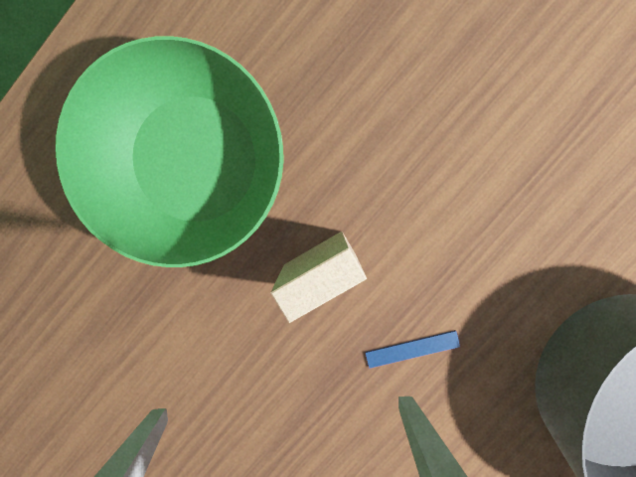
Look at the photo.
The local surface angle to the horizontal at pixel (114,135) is 53°.
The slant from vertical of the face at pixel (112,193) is 32°.
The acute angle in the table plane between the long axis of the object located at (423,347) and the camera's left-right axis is 14°.
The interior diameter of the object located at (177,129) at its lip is 0.131 meters.
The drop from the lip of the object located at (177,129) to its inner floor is 0.051 meters.
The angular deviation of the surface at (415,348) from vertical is 90°.
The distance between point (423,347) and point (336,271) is 0.131 meters.
